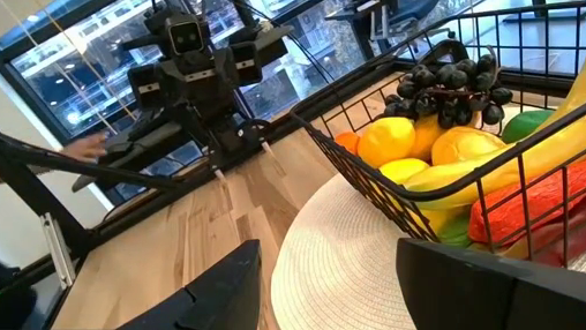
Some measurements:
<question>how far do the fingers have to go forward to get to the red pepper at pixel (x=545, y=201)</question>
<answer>0.130 m</answer>
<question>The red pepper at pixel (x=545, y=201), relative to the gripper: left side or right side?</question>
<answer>right</answer>
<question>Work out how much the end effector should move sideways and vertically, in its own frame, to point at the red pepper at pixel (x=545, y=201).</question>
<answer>right 0.152 m and down 0.036 m</answer>
